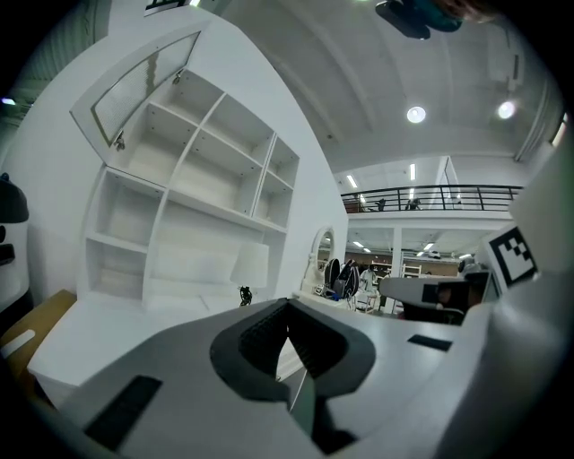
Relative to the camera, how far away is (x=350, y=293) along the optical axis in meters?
1.300

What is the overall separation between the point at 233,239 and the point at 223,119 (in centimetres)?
85.1

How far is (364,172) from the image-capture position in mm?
5156

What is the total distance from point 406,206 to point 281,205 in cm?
466.6

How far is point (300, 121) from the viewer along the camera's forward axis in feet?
4.898

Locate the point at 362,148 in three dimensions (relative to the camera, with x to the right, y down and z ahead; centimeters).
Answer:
(304.2, -329.9, 451.2)

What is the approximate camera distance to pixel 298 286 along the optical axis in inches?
57.04

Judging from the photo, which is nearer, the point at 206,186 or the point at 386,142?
the point at 206,186

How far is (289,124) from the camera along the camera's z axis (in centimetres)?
132.1

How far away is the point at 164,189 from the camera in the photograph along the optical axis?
40.9 centimetres

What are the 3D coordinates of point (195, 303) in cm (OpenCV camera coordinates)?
(-49.6, 40.0, 60.8)

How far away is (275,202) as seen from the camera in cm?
105.7

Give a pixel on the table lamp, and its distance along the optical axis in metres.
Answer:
(251, 266), 0.508 metres

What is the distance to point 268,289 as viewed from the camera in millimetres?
899

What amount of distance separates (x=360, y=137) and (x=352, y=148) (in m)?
0.595

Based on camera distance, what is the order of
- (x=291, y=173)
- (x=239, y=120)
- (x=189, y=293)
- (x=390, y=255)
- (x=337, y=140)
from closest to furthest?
(x=189, y=293), (x=239, y=120), (x=291, y=173), (x=337, y=140), (x=390, y=255)

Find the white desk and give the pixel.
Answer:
(134, 314)

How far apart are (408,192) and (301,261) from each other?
488.6 centimetres

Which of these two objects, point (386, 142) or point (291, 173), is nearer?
point (291, 173)
